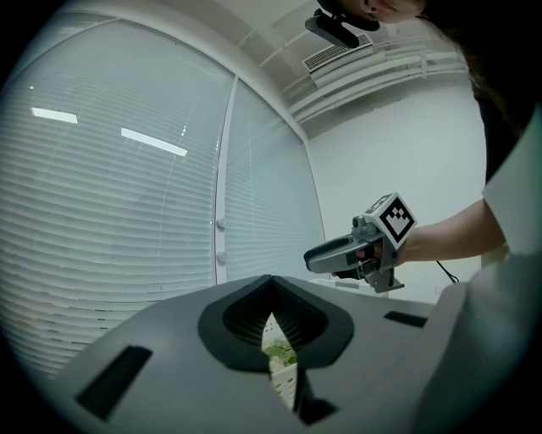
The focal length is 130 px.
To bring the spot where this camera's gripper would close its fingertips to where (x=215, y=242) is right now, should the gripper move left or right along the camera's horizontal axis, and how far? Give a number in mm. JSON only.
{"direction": "left", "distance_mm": 183}

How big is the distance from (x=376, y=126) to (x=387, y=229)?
1647 mm

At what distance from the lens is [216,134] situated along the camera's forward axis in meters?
0.477

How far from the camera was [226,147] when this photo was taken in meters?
0.495

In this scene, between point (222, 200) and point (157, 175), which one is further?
point (222, 200)

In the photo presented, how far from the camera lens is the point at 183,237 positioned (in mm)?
314

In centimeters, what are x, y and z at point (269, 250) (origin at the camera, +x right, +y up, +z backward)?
(-0.7, -15.6, -56.4)

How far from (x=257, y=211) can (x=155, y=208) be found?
387mm

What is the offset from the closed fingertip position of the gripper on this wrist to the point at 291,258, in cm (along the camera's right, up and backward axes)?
(10.3, -18.3, -56.5)

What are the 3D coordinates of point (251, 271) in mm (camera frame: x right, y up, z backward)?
(-77, -212, -459)

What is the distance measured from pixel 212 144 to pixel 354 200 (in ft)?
3.890

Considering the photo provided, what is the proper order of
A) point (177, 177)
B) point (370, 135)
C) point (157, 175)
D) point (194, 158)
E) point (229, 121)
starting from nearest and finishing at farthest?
point (157, 175) → point (177, 177) → point (194, 158) → point (229, 121) → point (370, 135)

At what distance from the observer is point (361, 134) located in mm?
1101

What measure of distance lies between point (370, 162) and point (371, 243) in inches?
51.68

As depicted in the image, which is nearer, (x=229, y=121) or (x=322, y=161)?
(x=229, y=121)

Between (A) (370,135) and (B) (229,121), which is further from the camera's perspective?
(A) (370,135)

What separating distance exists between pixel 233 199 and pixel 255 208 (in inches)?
4.52

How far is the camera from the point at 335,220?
1130 millimetres

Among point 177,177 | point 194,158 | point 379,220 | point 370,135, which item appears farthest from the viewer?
point 370,135

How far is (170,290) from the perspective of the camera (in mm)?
248

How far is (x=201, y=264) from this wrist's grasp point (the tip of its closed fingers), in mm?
320

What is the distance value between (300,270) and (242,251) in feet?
1.393

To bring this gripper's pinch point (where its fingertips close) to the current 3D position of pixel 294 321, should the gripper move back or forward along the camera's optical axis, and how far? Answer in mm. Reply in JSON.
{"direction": "back", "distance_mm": 33}

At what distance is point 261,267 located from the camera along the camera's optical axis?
0.502 meters

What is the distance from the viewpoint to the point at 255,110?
783 mm

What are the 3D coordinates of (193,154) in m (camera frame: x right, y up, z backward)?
(-0.273, 0.215, -0.383)

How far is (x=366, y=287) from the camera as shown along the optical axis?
0.261 meters
